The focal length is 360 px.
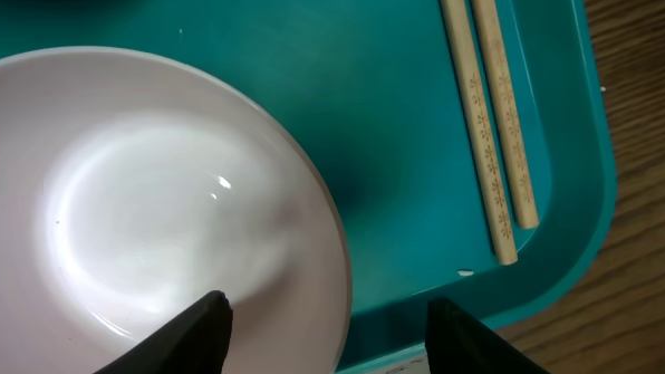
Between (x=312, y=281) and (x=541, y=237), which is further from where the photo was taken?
(x=541, y=237)

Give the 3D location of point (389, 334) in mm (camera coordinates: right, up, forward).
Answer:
(22, -56, 138)

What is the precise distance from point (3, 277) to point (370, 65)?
0.141m

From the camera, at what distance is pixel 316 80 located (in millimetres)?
133

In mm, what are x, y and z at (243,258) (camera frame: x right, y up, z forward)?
(-33, -27, 136)

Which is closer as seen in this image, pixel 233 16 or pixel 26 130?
pixel 26 130

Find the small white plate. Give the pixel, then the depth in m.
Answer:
(140, 204), 0.131 m

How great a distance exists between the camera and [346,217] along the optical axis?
141 mm

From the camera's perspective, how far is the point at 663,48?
14.1 cm

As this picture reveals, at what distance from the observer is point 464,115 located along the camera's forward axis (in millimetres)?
137

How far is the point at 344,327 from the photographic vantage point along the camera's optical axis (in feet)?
0.312

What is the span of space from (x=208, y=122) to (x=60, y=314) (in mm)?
86

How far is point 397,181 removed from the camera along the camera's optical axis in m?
0.140

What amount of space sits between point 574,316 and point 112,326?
0.613 ft

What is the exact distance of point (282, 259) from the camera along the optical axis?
0.438 ft

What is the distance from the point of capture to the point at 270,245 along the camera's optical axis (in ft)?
0.443

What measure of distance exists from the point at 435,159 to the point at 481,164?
17 millimetres

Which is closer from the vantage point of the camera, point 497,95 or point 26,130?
point 26,130
